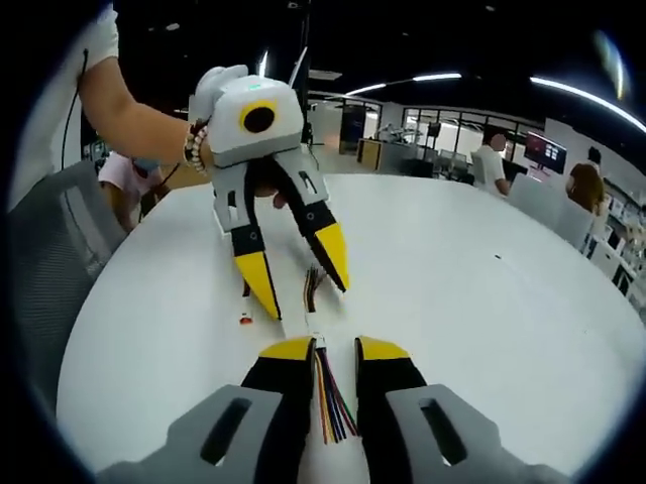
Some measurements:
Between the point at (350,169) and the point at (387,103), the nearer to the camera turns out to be the point at (350,169).
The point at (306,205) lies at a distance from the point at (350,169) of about 4.651 m.
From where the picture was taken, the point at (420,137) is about 4.870 m away.
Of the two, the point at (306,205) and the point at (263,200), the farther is the point at (263,200).
